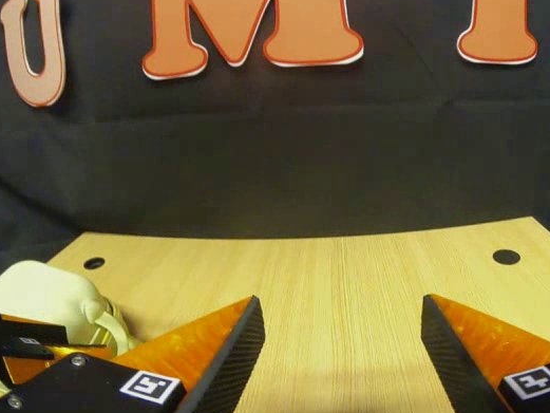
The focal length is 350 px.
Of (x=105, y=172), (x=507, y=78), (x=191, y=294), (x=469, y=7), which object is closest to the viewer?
(x=469, y=7)

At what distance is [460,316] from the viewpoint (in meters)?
0.119

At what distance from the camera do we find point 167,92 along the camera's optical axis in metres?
0.526

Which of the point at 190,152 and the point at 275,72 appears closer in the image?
the point at 275,72

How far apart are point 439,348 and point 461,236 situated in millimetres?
578

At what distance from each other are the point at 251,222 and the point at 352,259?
213mm

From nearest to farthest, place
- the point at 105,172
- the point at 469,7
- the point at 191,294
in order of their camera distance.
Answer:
1. the point at 469,7
2. the point at 191,294
3. the point at 105,172

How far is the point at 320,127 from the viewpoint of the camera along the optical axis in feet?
1.741

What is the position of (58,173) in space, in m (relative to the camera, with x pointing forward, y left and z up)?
(0.674, 0.516, 0.061)

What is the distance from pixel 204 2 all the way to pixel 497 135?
0.559 meters

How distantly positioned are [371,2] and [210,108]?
12.55 inches

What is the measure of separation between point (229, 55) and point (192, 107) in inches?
4.70

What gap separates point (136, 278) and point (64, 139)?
357mm

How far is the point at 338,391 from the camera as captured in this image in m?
0.357

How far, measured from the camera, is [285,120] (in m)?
0.532

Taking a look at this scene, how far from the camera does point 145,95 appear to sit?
0.534 meters

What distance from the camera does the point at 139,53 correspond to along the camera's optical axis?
0.487 metres

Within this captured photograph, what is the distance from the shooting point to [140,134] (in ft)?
1.915

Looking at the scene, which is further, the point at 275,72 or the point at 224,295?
the point at 224,295

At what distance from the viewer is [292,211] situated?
25.58 inches

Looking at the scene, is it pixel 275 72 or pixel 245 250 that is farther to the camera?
pixel 245 250

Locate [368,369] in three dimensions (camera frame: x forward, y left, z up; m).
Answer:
(0.381, -0.108, -0.245)

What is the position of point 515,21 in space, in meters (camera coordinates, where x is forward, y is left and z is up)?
(0.358, -0.376, 0.326)
